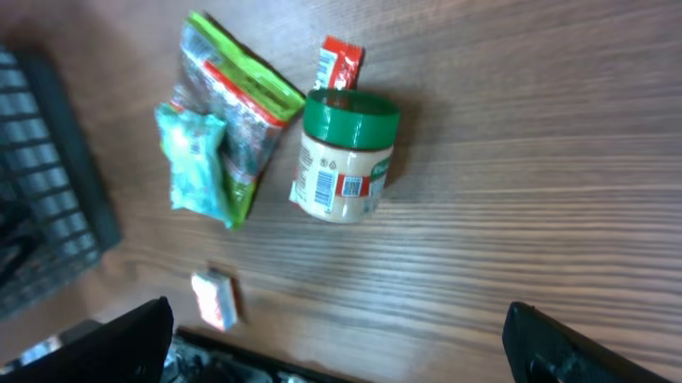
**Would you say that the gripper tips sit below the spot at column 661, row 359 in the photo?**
no

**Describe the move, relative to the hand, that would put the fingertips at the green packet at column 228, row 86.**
9.8 cm left / 2.9 cm up / 24.2 cm forward

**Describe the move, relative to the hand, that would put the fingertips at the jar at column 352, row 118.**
0.8 cm right / 2.3 cm up / 13.9 cm forward

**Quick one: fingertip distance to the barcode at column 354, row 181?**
14.2 cm

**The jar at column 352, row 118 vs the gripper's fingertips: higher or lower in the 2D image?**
higher

